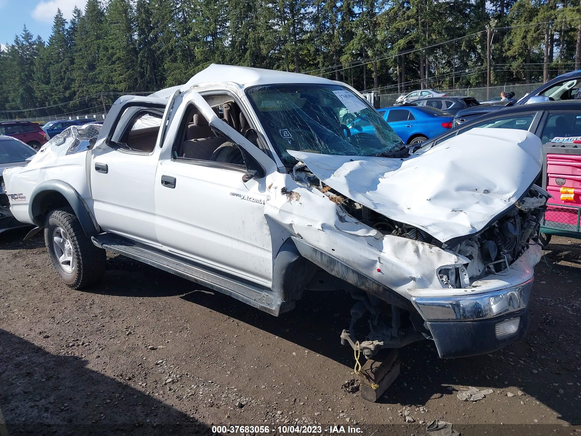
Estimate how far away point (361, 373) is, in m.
3.213
